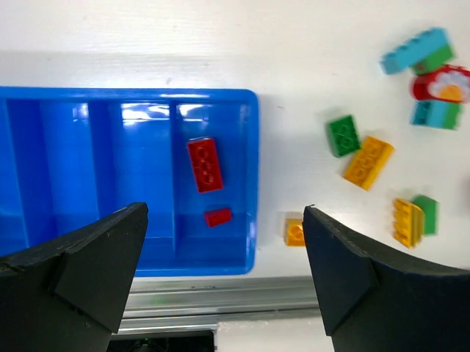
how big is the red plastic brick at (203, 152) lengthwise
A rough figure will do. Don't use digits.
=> six centimetres
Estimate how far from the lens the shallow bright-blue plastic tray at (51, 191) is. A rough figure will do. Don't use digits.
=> thirty-seven centimetres
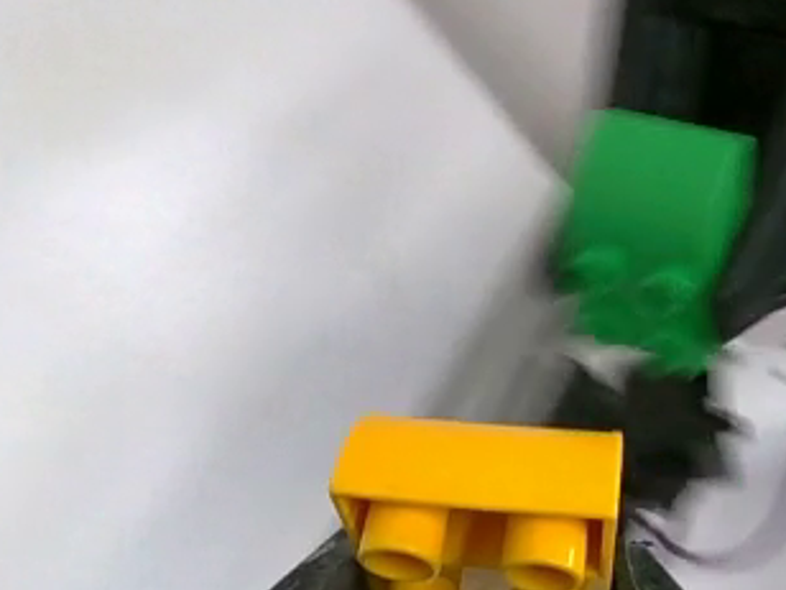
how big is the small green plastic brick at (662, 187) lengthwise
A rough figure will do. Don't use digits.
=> five centimetres
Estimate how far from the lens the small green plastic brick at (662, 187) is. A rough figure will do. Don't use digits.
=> nineteen centimetres
